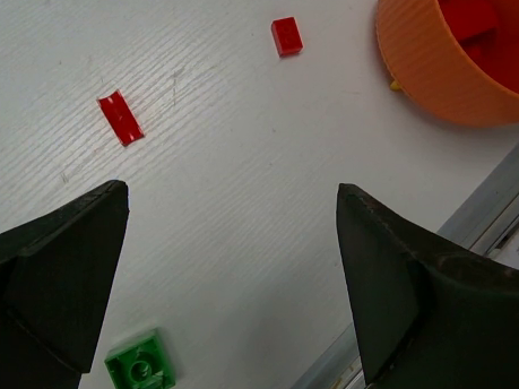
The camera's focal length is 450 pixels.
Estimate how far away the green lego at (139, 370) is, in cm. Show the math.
Real span ≈ 3.2 cm
Opposite edges: (114, 383), (166, 358)
Span in pixels = √((166 − 114)² + (383 − 358)²) = 58 px
Distance = focal length × real span ÷ span in pixels = 450 × 3.2 ÷ 58 = 24.8 cm
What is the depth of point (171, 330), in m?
0.28
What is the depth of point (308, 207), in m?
0.31
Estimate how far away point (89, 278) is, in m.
0.12
